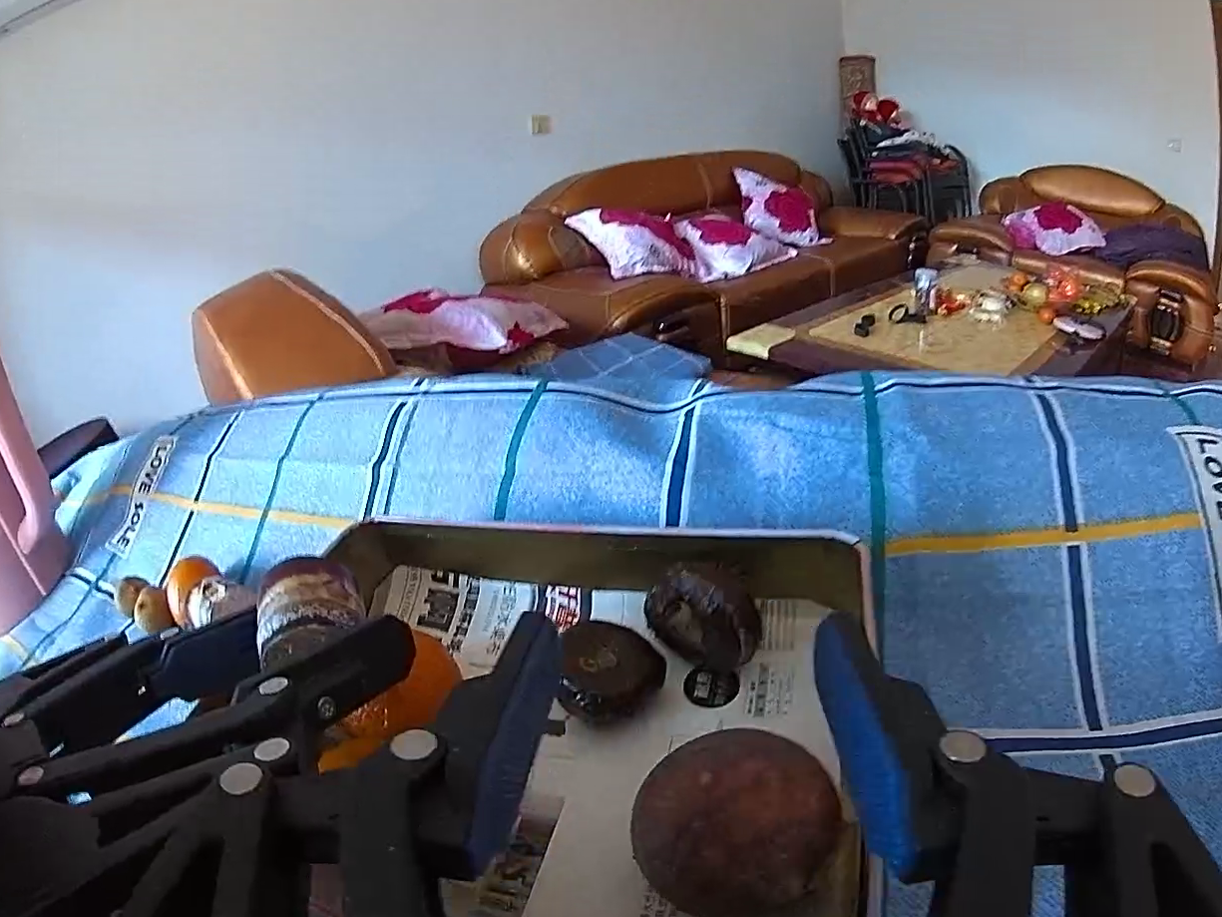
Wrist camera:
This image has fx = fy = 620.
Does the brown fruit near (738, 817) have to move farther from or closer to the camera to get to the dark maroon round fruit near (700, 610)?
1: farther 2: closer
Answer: 1
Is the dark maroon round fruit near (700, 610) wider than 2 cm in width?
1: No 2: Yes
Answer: 2
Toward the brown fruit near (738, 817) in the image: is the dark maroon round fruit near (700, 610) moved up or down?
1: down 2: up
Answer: 1
